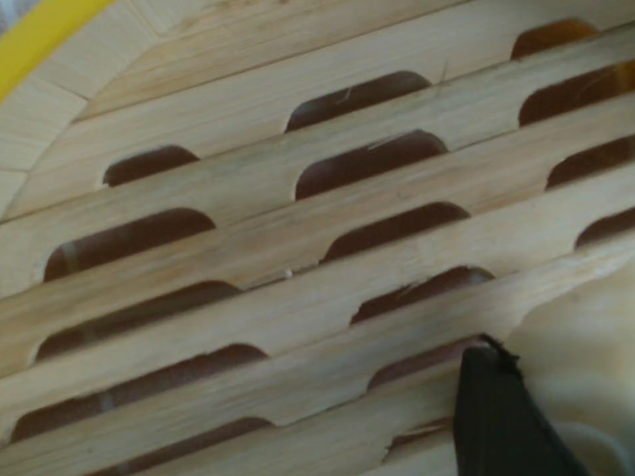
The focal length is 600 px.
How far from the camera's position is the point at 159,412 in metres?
0.13

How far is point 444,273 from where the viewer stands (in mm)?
135

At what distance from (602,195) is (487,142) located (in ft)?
0.09

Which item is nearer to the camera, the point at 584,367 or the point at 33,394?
the point at 584,367

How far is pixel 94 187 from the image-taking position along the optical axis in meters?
0.13

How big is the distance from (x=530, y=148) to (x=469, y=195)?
16 millimetres

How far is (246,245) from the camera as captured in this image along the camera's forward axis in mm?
136

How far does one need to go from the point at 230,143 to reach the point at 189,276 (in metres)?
0.03

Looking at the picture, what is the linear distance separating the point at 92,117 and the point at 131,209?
0.068 ft

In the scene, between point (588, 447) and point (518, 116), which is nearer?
point (588, 447)

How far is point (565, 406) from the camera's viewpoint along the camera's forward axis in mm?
103

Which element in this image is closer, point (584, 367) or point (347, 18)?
point (584, 367)

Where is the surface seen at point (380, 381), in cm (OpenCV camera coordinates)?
(1.4, 3.3, 13.7)

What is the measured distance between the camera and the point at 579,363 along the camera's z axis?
106mm

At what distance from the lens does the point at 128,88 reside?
0.13 meters

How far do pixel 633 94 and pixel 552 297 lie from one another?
4.8 cm

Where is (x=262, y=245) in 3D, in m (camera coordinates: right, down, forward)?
(-0.012, 0.002, 0.136)

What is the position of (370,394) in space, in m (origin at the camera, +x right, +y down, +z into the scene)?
(0.012, 0.036, 0.136)

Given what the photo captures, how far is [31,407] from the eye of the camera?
0.13m

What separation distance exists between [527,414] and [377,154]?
0.06 meters

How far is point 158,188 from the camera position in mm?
132
